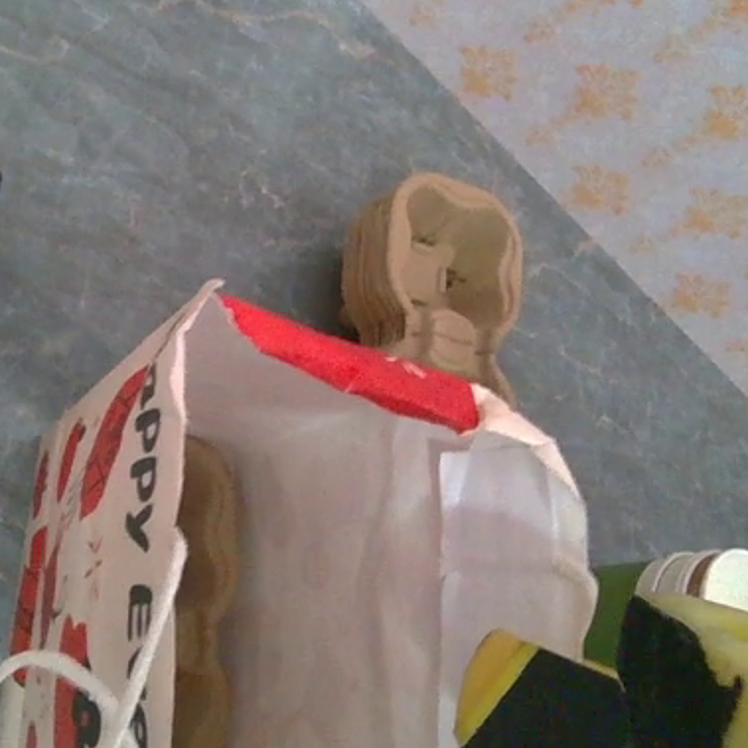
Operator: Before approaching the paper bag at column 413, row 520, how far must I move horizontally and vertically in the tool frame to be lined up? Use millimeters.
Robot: You'd move 54 mm right and 115 mm down.
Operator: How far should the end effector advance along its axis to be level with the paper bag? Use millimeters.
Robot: 169 mm along the approach axis.
